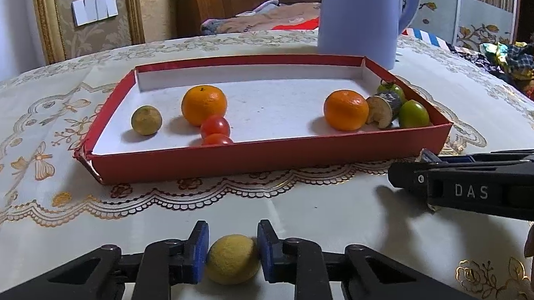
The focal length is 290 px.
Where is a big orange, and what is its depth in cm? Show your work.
Location: (204, 101)
Opposite edges: (182, 112), (224, 94)
Apparent span = √((224 − 182)² + (112 − 94)²) = 46 px
Real span ≈ 4.2 cm
Distance from the camera = focal length × real span ÷ apparent span = 290 × 4.2 ÷ 46 = 26.5 cm
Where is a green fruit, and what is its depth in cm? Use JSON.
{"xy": [411, 115], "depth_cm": 23.7}
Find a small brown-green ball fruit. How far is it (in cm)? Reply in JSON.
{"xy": [231, 263], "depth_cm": 12.5}
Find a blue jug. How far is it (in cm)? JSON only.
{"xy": [360, 18], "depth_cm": 38.6}
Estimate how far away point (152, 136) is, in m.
0.26
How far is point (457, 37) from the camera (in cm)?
234.4
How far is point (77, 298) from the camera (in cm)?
5.9
